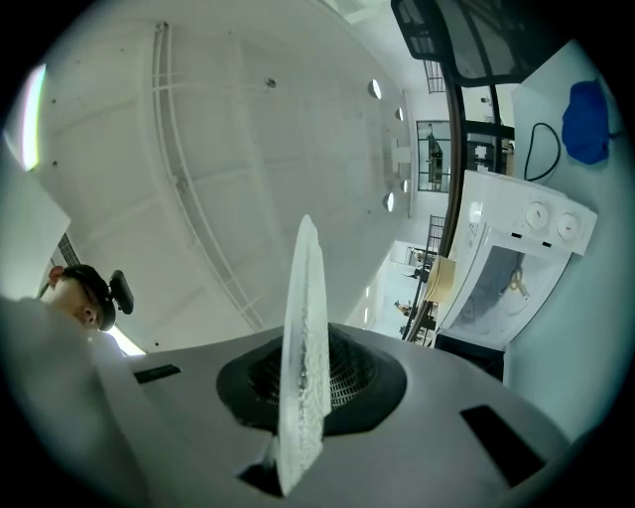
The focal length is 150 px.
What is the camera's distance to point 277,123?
2232 mm

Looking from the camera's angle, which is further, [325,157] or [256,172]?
[325,157]

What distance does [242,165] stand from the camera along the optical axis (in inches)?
80.99

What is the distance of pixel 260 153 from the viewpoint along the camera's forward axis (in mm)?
2203

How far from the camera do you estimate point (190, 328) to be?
5.827ft

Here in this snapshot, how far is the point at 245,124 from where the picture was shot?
186.4 cm

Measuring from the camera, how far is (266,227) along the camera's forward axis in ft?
8.68

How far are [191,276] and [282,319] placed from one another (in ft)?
6.94

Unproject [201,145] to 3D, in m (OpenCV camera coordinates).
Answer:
(-1.606, -1.453, 1.520)

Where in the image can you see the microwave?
(515, 267)

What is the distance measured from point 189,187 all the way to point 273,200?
141.1 centimetres

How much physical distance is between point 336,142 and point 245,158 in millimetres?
2454

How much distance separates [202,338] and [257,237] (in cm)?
199.4

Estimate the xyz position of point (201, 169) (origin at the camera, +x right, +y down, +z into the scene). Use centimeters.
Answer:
(-160.4, -112.1, 162.8)

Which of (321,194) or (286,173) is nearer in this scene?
(286,173)

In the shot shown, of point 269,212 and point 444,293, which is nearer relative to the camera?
point 444,293

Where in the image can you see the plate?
(307, 347)

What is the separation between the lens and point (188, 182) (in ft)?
4.84

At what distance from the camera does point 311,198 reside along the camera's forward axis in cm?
326.9
